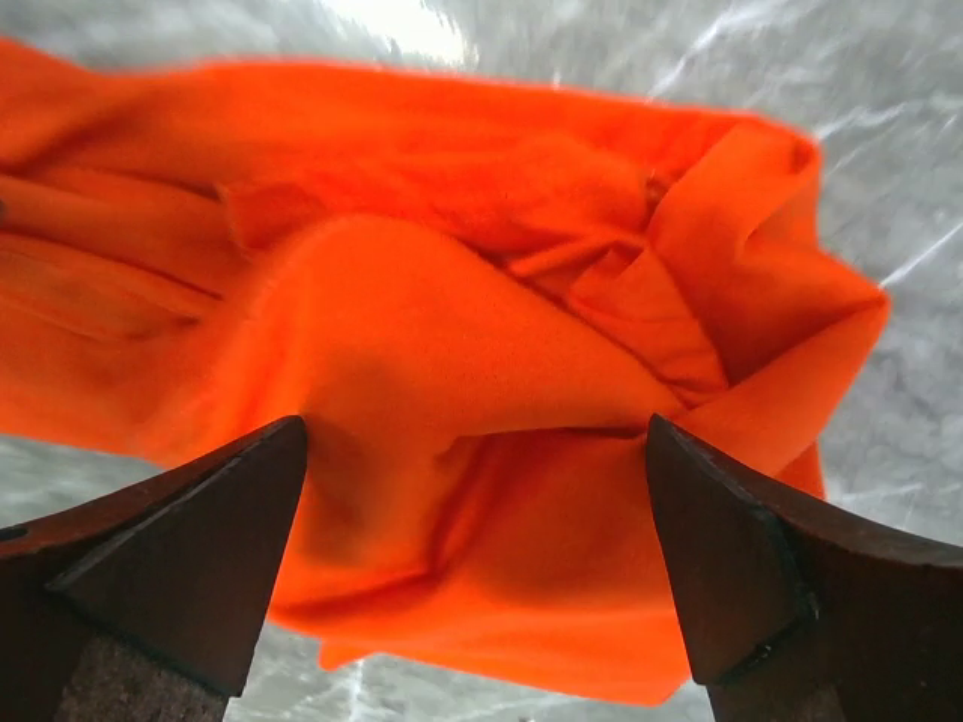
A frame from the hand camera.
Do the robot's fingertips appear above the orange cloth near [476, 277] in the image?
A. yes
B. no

B. no

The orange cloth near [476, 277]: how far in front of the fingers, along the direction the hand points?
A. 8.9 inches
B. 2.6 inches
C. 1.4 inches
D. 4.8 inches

C. 1.4 inches

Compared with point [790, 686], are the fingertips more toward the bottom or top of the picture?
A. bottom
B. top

B. top

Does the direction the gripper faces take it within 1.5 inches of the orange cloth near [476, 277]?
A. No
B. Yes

B. Yes

